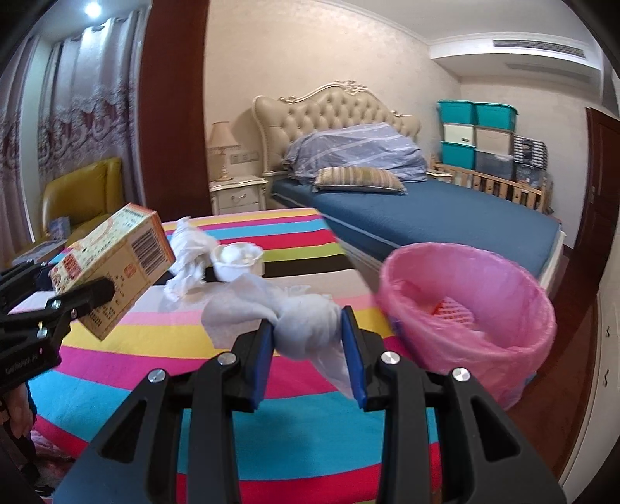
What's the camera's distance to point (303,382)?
~0.166 m

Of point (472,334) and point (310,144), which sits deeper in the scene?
point (310,144)

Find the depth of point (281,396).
~0.155 m

